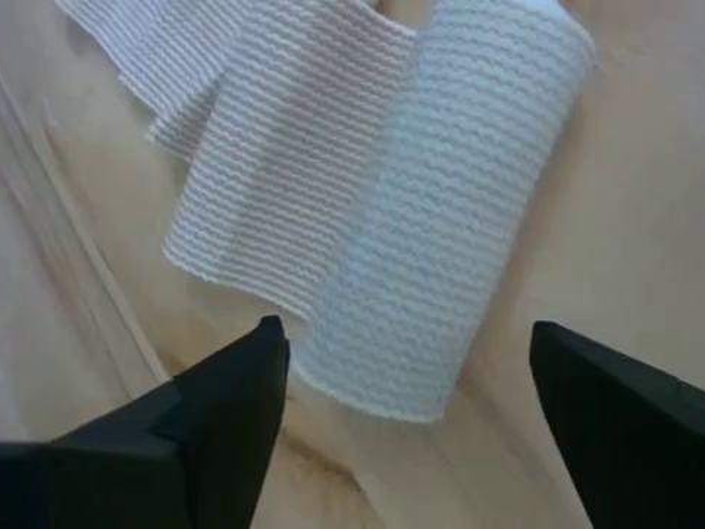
To reach the knitted cloth at pixel column 362, row 131, the hand has to go left.
For the fingertips to be even with the knitted cloth at pixel column 362, row 131, the arm must advance three inches.
